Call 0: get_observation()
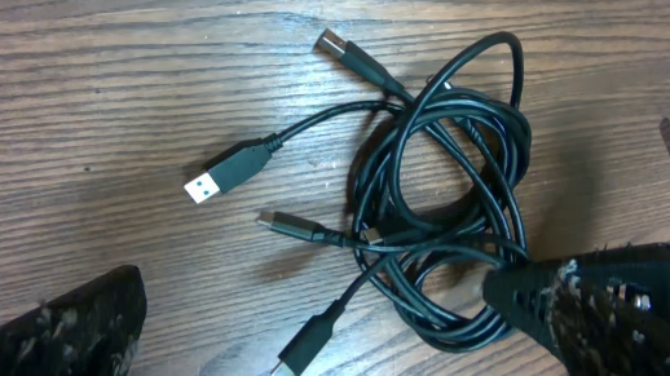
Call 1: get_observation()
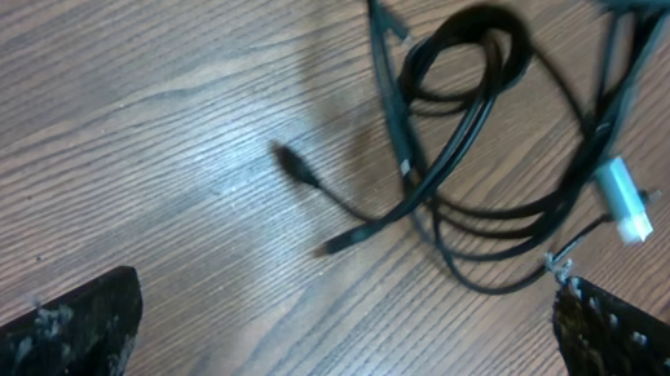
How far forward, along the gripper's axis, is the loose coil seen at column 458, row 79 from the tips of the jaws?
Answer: 26.2 centimeters
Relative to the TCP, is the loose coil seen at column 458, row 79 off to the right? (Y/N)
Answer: Y
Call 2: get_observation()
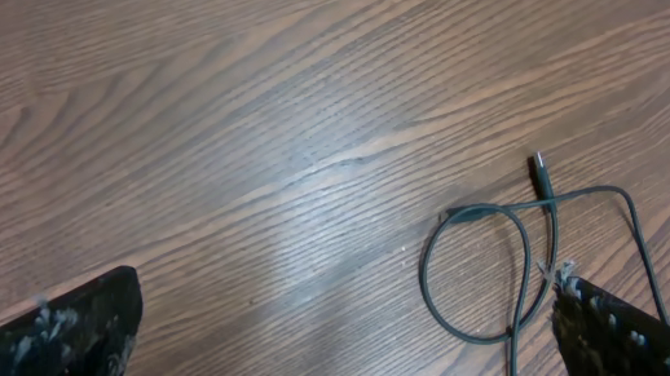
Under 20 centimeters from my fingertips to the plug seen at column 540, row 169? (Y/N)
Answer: N
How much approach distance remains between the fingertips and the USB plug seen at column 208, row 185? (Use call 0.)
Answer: 9.4 centimeters
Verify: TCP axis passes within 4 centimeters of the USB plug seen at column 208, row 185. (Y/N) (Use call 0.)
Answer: N
